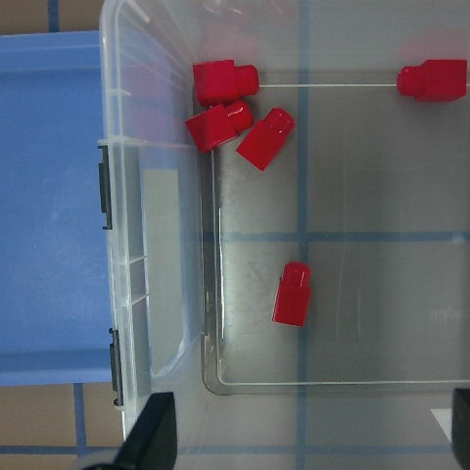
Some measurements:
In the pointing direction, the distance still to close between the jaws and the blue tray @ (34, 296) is 30 centimetres.
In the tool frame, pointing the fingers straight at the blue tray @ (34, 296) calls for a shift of 26 centimetres left and 4 centimetres down.
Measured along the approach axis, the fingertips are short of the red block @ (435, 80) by 27 centimetres.
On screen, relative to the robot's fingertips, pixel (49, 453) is lower.
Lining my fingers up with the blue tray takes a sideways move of 26 centimetres left.
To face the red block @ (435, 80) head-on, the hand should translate 13 centimetres right and 17 centimetres up.
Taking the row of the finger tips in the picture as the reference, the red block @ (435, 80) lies above it.
